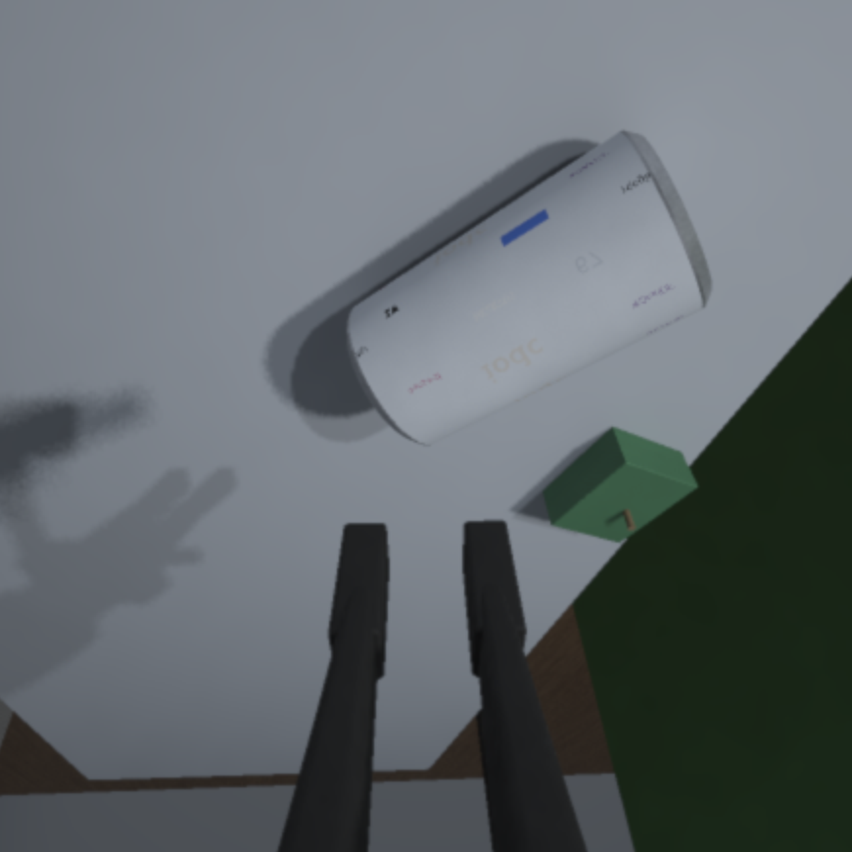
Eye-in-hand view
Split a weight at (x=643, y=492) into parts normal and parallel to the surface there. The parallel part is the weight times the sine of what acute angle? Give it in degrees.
0°
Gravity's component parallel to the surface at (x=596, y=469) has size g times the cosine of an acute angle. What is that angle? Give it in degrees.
0°
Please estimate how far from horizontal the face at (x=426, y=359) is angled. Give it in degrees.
36°
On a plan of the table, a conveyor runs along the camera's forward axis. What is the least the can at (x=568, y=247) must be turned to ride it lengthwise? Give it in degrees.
60°
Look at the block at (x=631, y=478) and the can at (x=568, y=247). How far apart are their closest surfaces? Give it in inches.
4 inches
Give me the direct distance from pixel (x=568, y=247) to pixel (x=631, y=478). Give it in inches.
7 inches
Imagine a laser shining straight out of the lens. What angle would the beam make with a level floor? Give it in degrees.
43°
